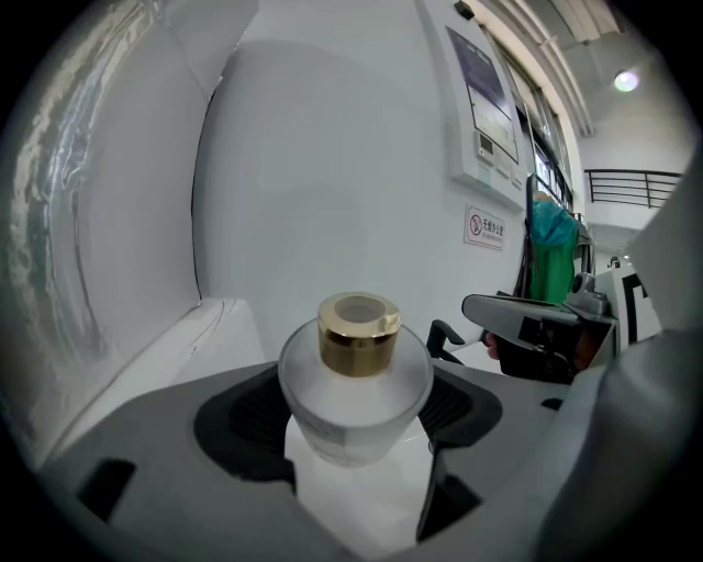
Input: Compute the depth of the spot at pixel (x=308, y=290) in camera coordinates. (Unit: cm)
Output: 32.7
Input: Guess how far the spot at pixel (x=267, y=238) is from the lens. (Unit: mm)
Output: 284
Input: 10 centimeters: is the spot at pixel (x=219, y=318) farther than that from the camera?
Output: yes
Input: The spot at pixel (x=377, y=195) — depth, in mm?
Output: 328
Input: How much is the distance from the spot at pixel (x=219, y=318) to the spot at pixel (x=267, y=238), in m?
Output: 0.164
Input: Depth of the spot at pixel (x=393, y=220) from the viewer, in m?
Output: 0.351
